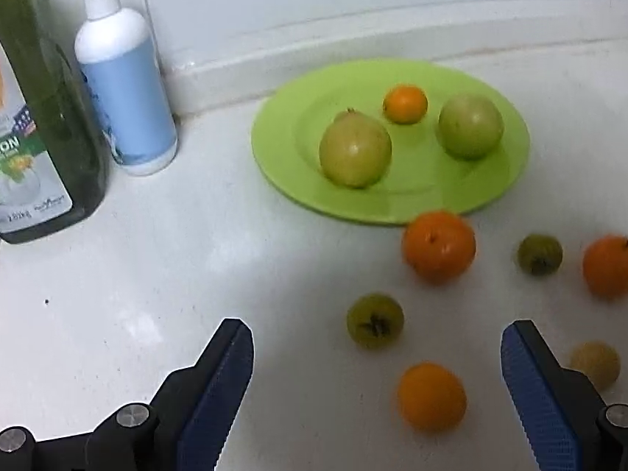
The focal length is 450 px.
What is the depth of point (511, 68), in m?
0.473
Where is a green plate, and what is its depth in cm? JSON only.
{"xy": [501, 168], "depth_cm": 32.3}
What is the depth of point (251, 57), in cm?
39.6
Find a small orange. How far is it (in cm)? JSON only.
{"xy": [405, 103], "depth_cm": 36.2}
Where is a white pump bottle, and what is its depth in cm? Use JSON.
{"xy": [125, 79], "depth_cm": 27.6}
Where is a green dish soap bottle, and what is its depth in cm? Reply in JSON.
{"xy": [0, 94], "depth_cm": 20.6}
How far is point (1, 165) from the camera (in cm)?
23.1
